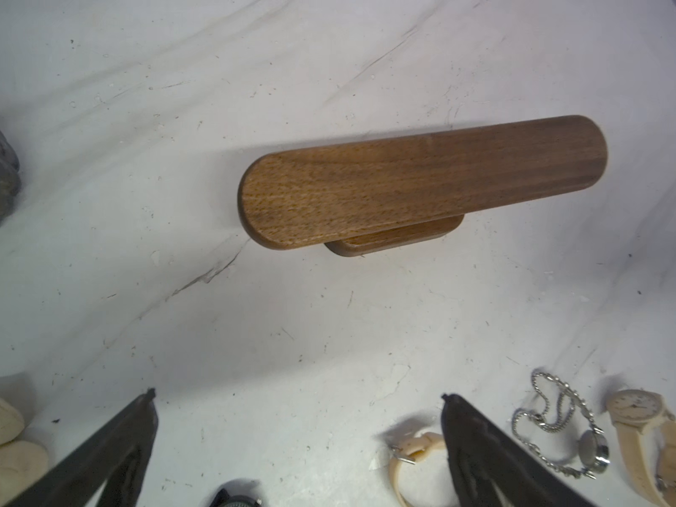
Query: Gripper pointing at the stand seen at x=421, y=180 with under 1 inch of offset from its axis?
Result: no
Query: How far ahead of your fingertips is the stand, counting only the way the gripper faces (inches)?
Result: 4.0 inches
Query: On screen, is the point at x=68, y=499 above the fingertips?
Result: no
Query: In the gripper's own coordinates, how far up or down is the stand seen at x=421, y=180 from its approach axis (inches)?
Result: 1.9 inches up
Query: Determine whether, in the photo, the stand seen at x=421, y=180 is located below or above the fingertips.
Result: above
